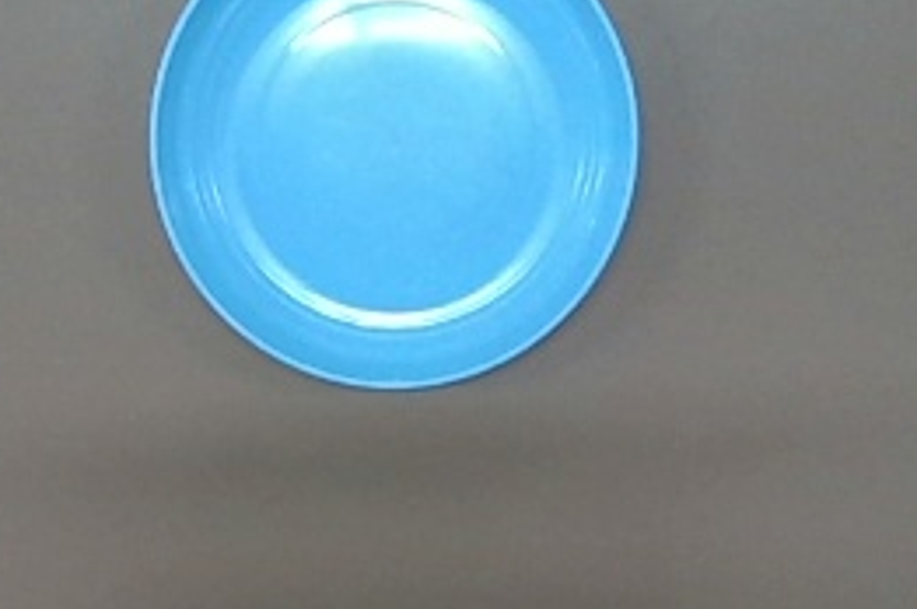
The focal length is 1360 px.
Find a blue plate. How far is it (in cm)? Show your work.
Location: (390, 96)
Edges: (152, 138), (635, 138)
Span in pixels = 635 − 152 = 483 px
Physical span ≈ 19.6 cm
Depth = focal length × physical span ÷ span in pixels = 1360 × 19.6 ÷ 483 = 55.2 cm
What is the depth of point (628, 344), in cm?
58.6
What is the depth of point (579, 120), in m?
0.55
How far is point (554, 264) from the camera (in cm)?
56.7
